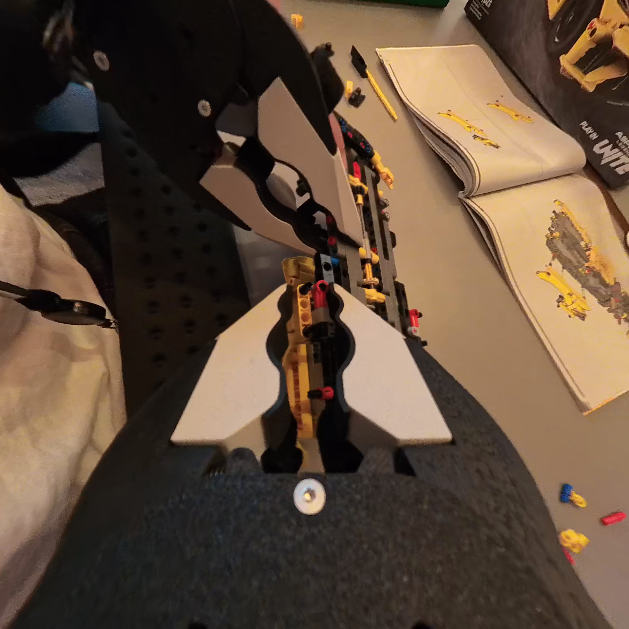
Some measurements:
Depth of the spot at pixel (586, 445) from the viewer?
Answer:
~25.4cm
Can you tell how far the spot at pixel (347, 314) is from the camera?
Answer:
~10.8cm
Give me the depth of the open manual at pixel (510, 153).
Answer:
~32.3cm
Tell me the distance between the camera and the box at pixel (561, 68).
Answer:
~36.9cm
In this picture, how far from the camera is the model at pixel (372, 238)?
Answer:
~20.7cm
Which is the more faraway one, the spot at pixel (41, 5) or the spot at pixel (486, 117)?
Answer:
The spot at pixel (486, 117)
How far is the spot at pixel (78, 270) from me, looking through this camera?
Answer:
~23.2cm
